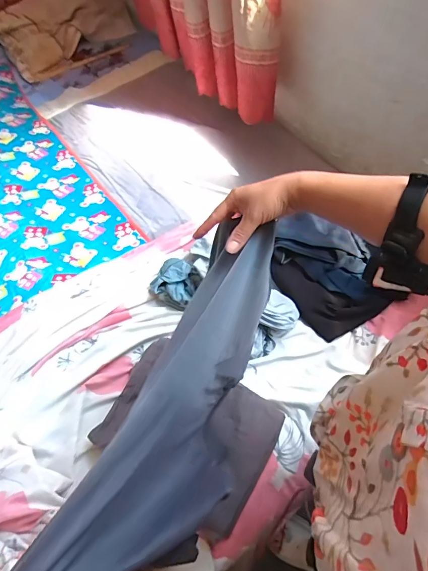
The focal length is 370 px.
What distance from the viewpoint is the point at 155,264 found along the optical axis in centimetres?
98.2

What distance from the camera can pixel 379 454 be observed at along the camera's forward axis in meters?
0.283

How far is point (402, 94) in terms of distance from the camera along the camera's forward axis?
79.0 centimetres

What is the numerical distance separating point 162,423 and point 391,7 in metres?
0.885

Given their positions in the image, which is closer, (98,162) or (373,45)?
(373,45)

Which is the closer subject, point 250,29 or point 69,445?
point 69,445

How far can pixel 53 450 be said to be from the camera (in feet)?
2.566

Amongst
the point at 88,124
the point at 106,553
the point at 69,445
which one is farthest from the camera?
the point at 88,124

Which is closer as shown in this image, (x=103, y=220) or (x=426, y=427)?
(x=426, y=427)

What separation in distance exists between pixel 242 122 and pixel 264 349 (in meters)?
0.719

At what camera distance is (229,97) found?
1109mm

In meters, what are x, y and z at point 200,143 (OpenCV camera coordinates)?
(-0.044, -0.473, 1.227)

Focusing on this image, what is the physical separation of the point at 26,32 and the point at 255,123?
1074 millimetres

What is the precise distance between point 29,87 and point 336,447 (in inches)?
65.27

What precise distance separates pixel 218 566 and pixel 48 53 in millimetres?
1762

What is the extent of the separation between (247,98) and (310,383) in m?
0.801

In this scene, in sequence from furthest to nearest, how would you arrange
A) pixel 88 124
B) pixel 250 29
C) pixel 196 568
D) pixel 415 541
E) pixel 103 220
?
pixel 88 124, pixel 103 220, pixel 250 29, pixel 196 568, pixel 415 541

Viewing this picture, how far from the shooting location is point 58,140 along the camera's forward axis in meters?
1.262

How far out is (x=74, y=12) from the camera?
1.437 m

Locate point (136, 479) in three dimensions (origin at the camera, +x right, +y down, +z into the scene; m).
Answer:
(-0.090, 0.226, 0.456)

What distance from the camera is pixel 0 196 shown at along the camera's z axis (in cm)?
115.5

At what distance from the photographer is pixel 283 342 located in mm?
873

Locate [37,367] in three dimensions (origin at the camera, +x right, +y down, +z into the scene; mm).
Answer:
(-395, 183, 872)
